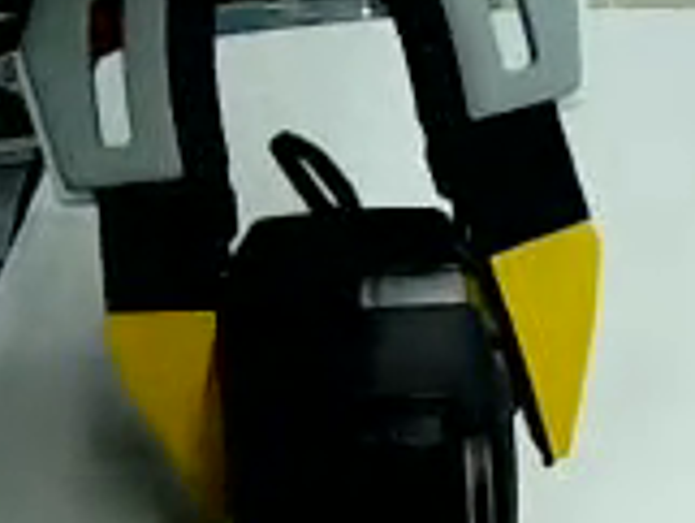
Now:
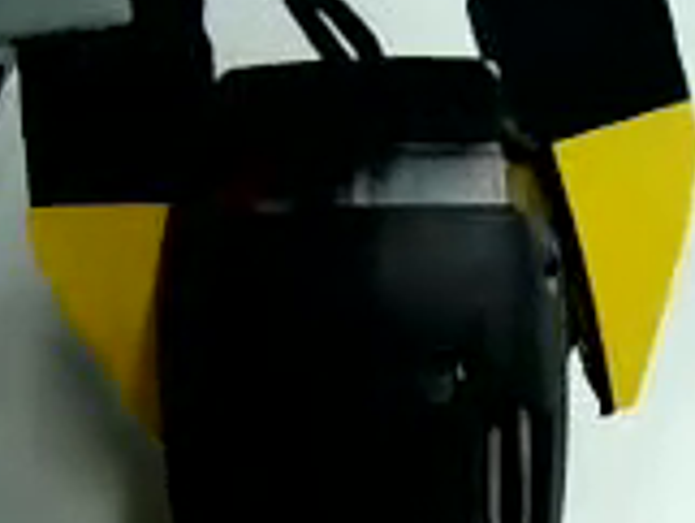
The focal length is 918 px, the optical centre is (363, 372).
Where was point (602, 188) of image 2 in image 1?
[529, 287]
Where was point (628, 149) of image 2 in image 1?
[547, 257]
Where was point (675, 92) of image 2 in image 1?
[580, 214]
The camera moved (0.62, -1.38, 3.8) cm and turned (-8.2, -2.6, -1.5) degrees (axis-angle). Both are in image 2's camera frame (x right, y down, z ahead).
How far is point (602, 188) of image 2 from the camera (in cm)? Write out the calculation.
Match in image 1: (529, 287)
Lens distortion: too large to triangulate
Depth ≈ 11.9 cm
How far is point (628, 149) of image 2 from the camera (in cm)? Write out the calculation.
Match in image 1: (547, 257)
Lens distortion: too large to triangulate
Depth ≈ 11.7 cm
